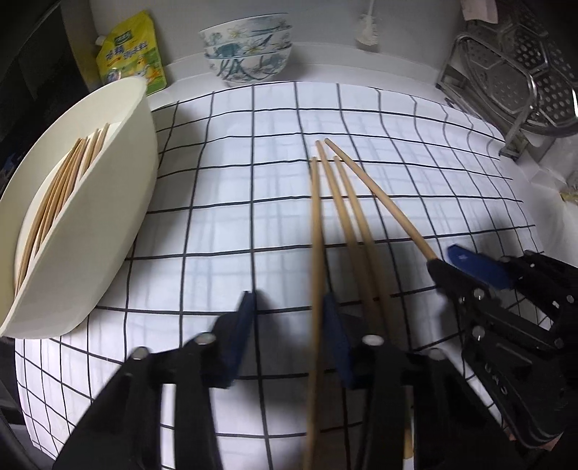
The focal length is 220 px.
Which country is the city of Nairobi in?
Kenya

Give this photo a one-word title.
Chopsticks

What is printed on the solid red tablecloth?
It's not red; it's white with dark grid lines

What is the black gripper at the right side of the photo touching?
A thin wooden stick

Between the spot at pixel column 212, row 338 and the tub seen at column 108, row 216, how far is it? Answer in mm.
about 92 millimeters

